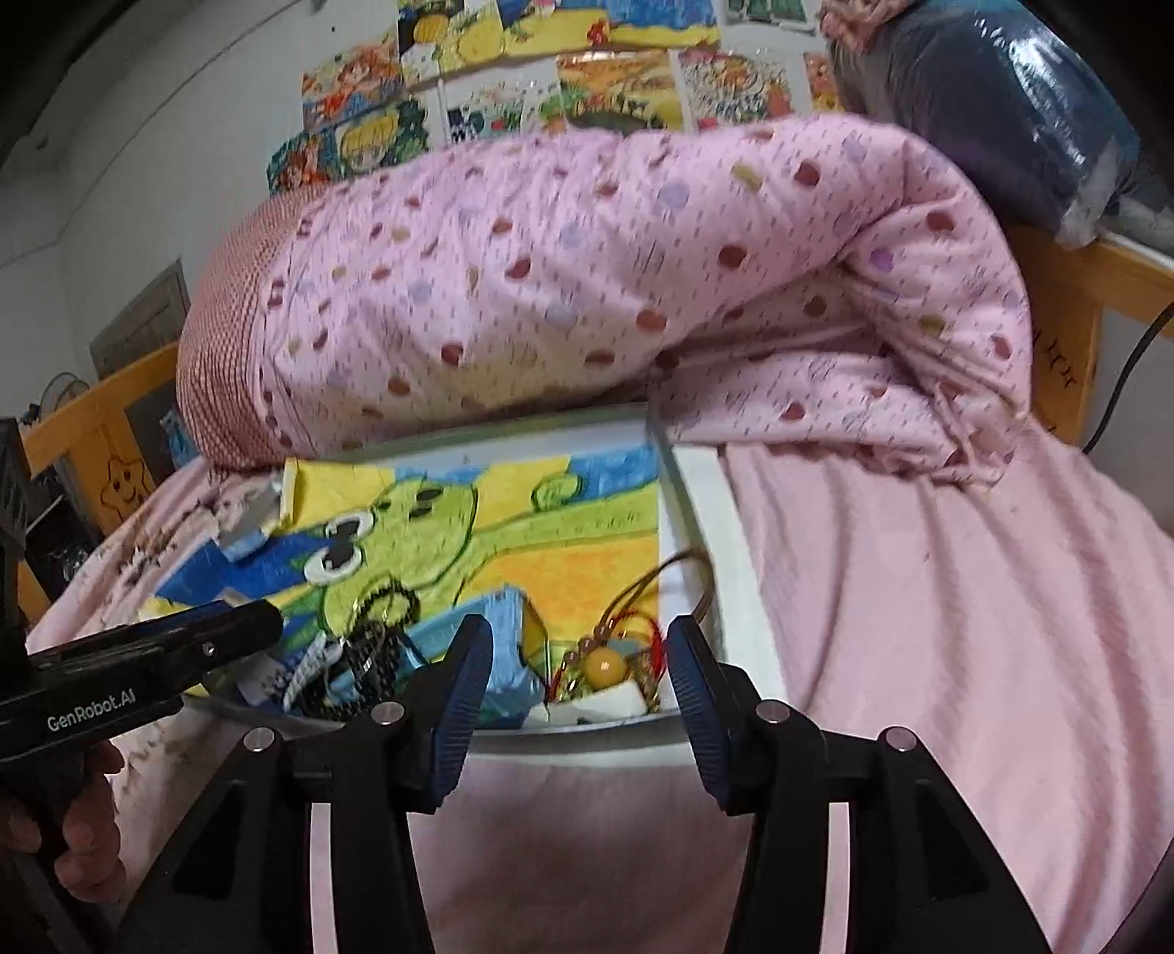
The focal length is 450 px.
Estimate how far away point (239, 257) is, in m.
0.382
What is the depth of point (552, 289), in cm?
25.9
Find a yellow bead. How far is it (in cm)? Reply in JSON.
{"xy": [603, 666], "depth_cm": 17.5}
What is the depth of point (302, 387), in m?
0.325
